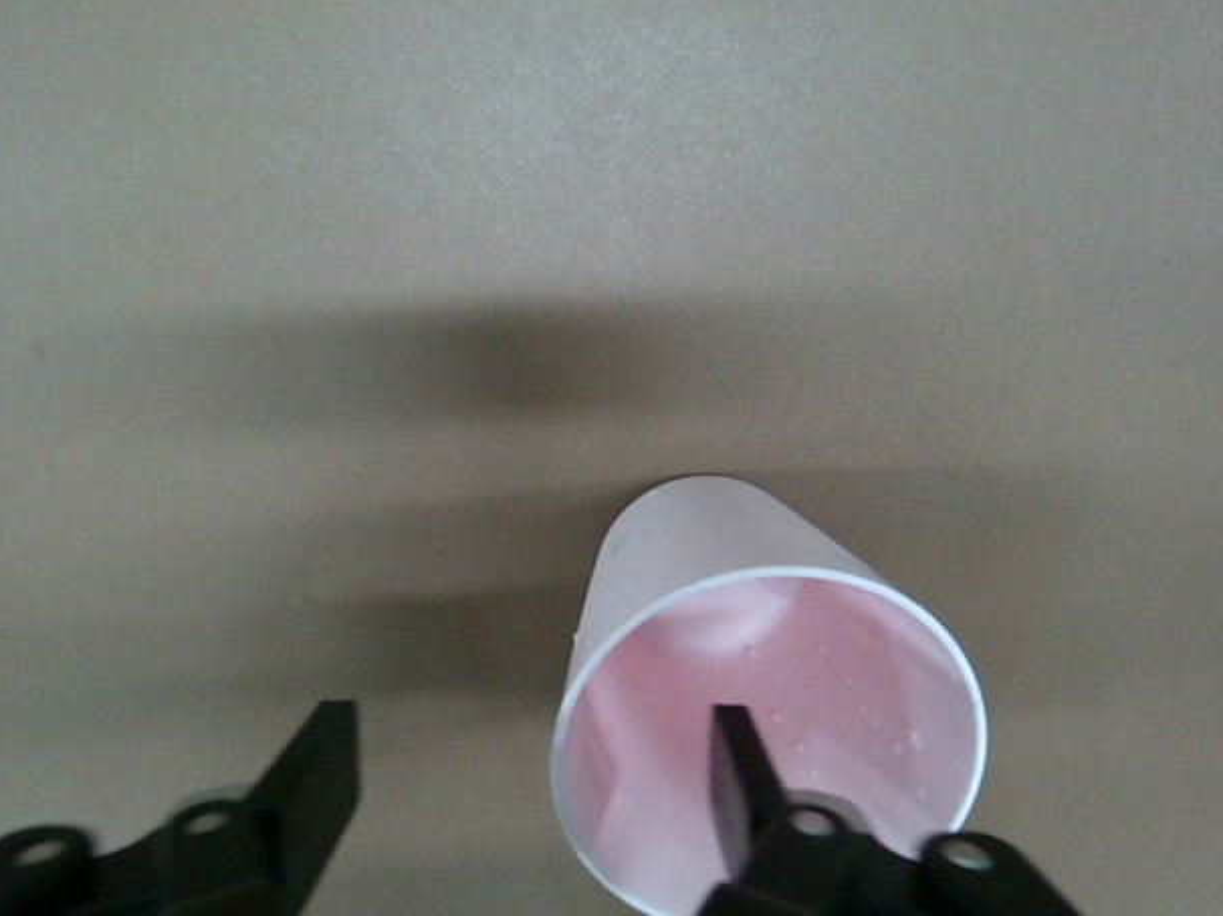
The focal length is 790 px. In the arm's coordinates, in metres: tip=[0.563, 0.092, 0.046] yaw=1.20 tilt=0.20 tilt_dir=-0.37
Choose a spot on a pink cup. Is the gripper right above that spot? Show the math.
Pink cup: pixel (888, 689)
Where the gripper would land: (545, 615)
Error right in the image ≈ 0.074 m
Error up in the image ≈ 0.009 m (as if seen from straight overhead; perspective puts the point's pixel below the landing spot)
Image right, in the arm's axes = (cos(yaw), sin(yaw)) = (cos(1.20), sin(1.20)) = (0.362, 0.932)
Image up, in the arm's axes = (-sin(yaw), cos(yaw)) = (-0.932, 0.362)
Move = error right * image right + error up * image up = 0.074 * (0.362, 0.932) + 0.009 * (-0.932, 0.362) = (0.018, 0.072) m
Target = tip + move = (0.563, 0.092) + (0.018, 0.072) = (0.581, 0.164) m
Length of the move = sqrt(0.018^2 + 0.072^2) = 0.074 m
Lined up (within 0.02 m)? 0.074 >= 0.02, so no
